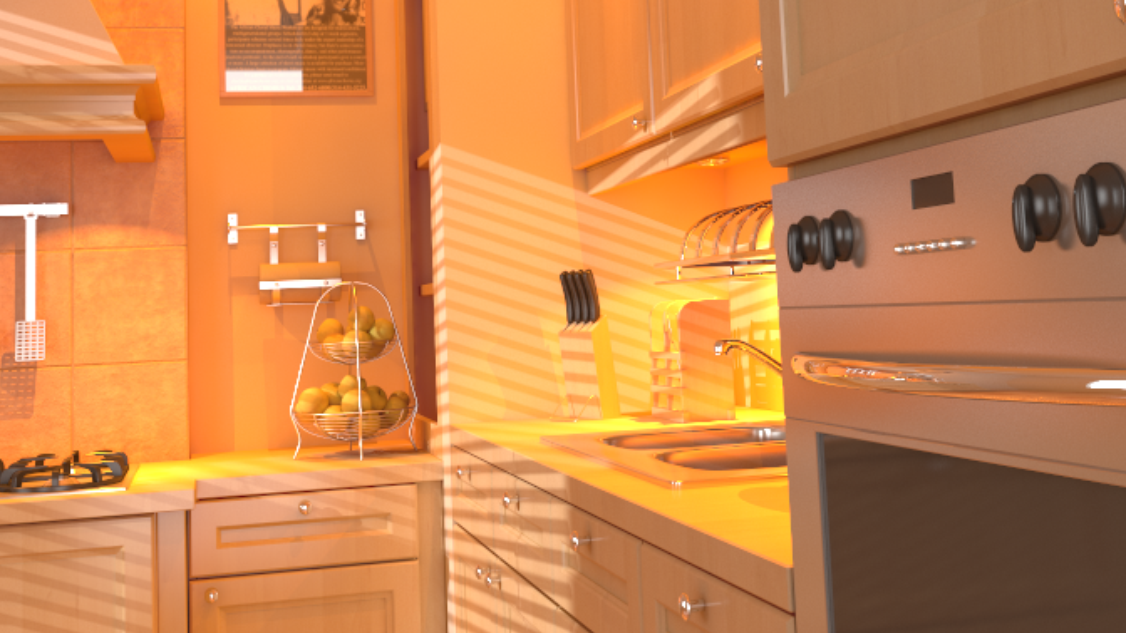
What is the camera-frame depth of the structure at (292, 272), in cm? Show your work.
Opposite edges: (227, 238), (365, 238)
Physical size parallel to the image plane ≈ 32.5 cm
Apparent size = 365 - 227 = 138 px
Focal length ≈ 1490 px
Distance from the camera = focal length * physical size / apparent size = 1490 * 32.5 / 138 = 350.9 cm
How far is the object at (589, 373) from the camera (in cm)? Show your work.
Opposite edges: (581, 324), (595, 418)
Physical size parallel to the image plane ≈ 18.7 cm
Apparent size = sqrt((595 - 581)^2 + (418 - 324)^2) = 95 px
Distance from the camera = focal length * physical size / apparent size = 1490 * 18.7 / 95 = 293.3 cm
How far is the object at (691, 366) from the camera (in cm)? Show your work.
Opposite edges: (691, 301), (691, 419)
Physical size parallel to the image plane ≈ 22.5 cm
Apparent size = 419 - 301 = 118 px
Distance from the camera = focal length * physical size / apparent size = 1490 * 22.5 / 118 = 284.1 cm
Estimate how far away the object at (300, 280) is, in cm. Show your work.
Opposite edges: (259, 284), (342, 280)
Physical size parallel to the image plane ≈ 19.7 cm
Apparent size = sqrt((342 - 259)^2 + (284 - 280)^2) = 83 px
Distance from the camera = focal length * physical size / apparent size = 1490 * 19.7 / 83 = 353.7 cm
